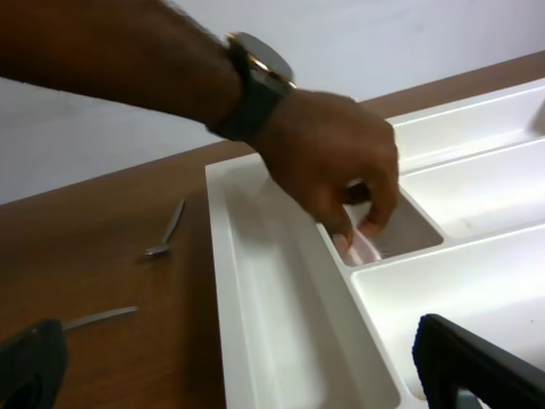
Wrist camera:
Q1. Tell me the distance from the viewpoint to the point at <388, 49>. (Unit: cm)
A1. Roughly 61.4 centimetres.

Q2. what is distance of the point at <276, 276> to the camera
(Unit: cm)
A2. The camera is 34.5 centimetres from the point at <276, 276>.

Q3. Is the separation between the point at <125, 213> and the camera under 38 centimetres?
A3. no

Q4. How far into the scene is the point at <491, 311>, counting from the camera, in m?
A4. Maybe 0.282 metres.

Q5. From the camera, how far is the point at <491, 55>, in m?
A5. I'd estimate 0.665 metres.

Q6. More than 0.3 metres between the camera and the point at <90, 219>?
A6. yes

